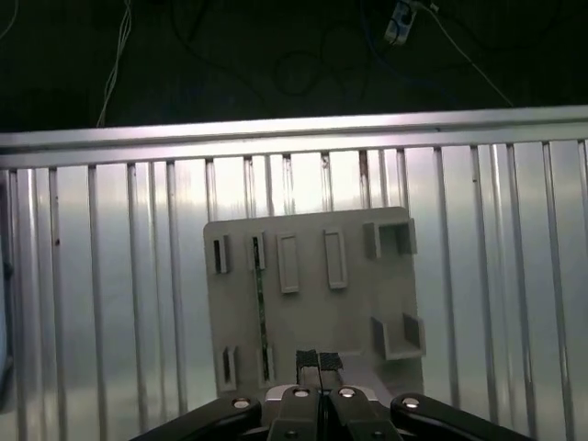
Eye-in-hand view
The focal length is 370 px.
Tell me which of the spot at (393, 242) and the spot at (72, 121) sits nearer to the lens. Tell me briefly.
The spot at (393, 242) is in front.
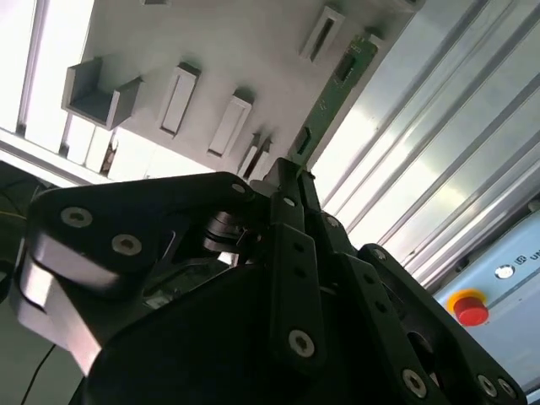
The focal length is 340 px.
Tell me which of the spot at (509, 273) and the spot at (355, 262) sits nearer to the lens. Tell me briefly.
The spot at (355, 262) is in front.
